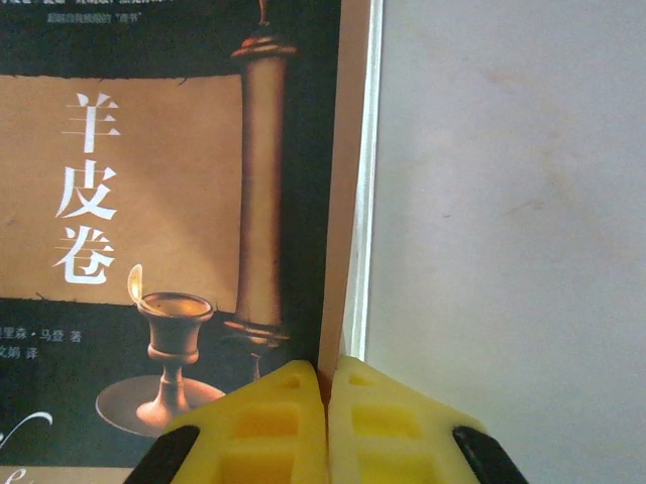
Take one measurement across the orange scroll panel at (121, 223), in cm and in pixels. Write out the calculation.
True size: about 5.2 cm
Endpoints: (121, 80), (121, 304)
Apparent size = 304 - 80 = 224 px
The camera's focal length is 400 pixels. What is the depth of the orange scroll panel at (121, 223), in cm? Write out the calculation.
Depth = focal length * true size / apparent size = 400 * 5.2 / 224 = 9.3 cm
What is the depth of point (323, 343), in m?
0.082
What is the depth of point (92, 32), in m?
0.090
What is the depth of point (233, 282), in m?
0.089
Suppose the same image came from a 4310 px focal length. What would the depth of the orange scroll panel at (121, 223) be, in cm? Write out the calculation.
Depth = focal length * true size / apparent size = 4310 * 5.2 / 224 = 100.1 cm
